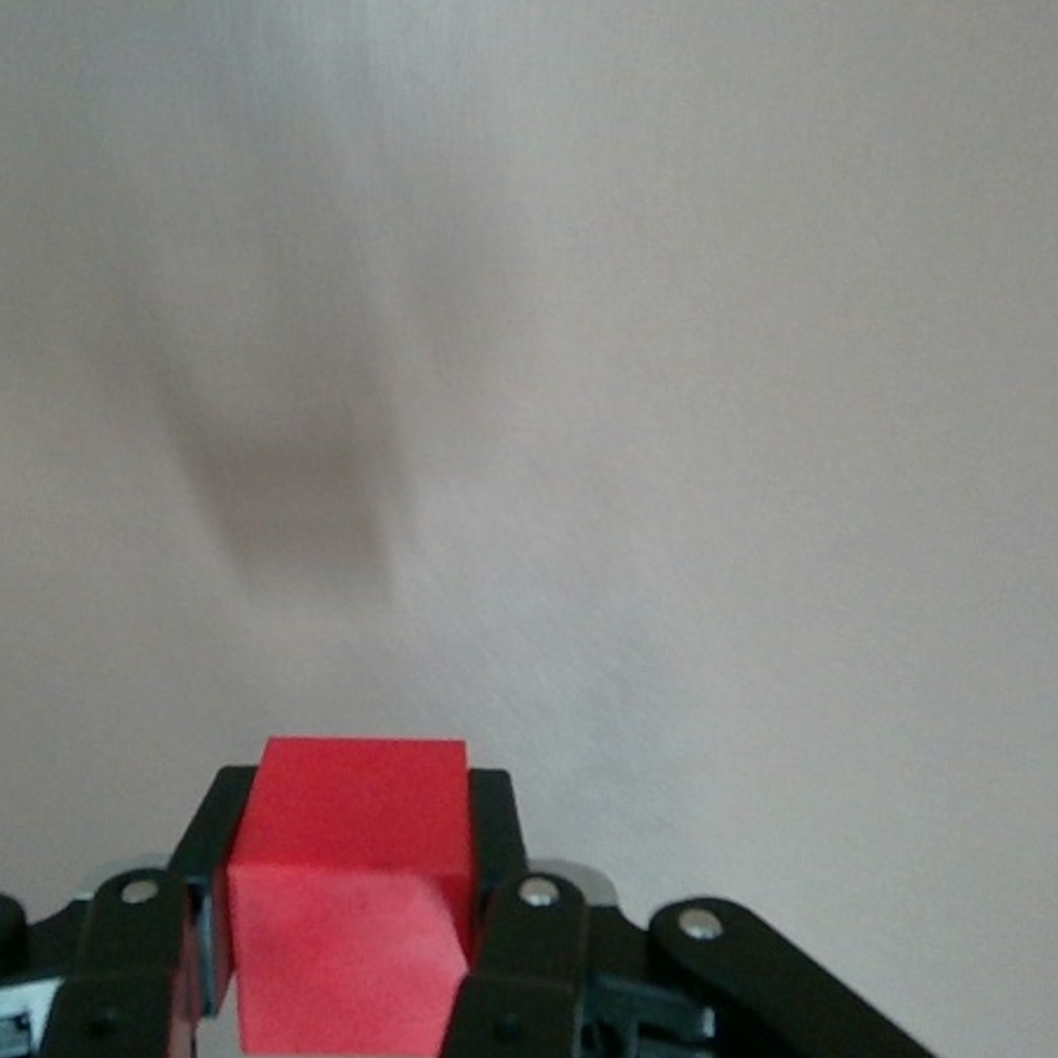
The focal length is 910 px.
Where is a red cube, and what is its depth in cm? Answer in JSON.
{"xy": [349, 880], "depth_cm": 12.2}
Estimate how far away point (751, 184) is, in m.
0.187
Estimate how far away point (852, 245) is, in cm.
19.0
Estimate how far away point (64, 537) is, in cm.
21.0
